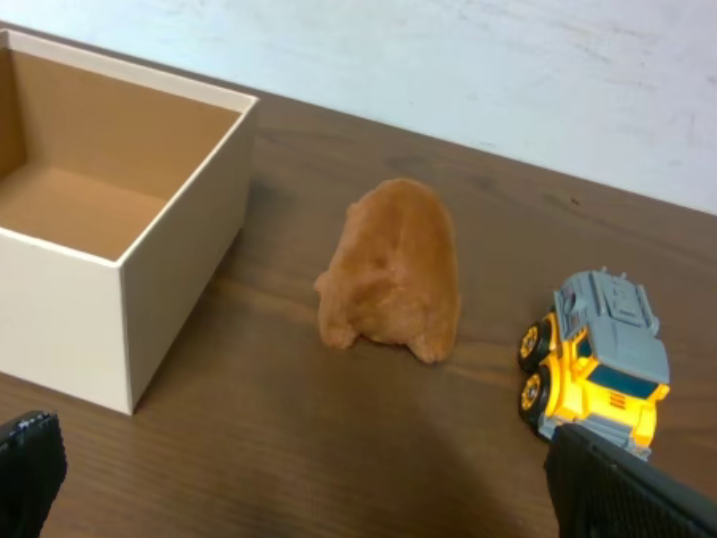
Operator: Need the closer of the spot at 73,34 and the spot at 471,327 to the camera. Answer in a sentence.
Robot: Of the spot at 73,34 and the spot at 471,327, the shallower in depth is the spot at 471,327.
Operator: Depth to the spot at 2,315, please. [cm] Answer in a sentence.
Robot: The estimated depth of the spot at 2,315 from the camera is 22 cm.
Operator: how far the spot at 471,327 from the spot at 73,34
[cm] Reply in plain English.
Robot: Straight-line distance, the spot at 471,327 to the spot at 73,34: 57 cm.
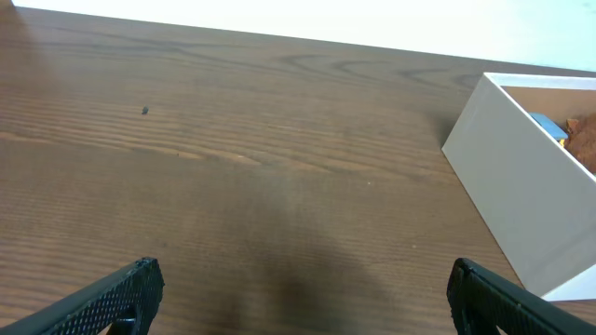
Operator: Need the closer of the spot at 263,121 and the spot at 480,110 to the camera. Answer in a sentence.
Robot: Of the spot at 263,121 and the spot at 480,110, the shallower in depth is the spot at 480,110.
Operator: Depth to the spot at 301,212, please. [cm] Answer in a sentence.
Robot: The estimated depth of the spot at 301,212 from the camera is 28 cm.
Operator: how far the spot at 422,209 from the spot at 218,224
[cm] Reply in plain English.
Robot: Straight-line distance, the spot at 422,209 to the spot at 218,224: 20 cm.
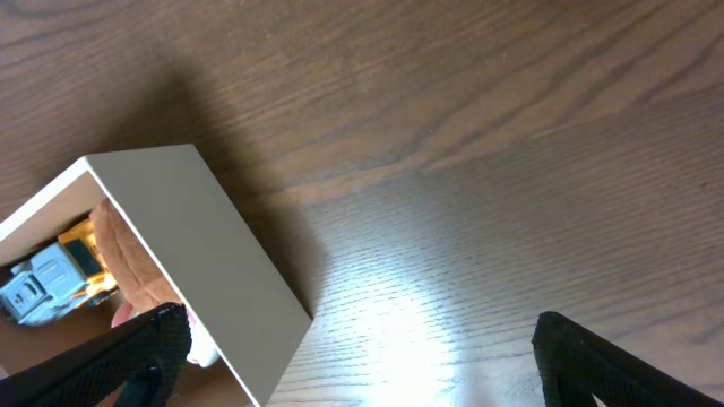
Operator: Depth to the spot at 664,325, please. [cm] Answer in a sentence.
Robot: The estimated depth of the spot at 664,325 from the camera is 27 cm.
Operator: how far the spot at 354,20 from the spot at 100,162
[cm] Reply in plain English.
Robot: Straight-line distance, the spot at 354,20 to the spot at 100,162: 19 cm.
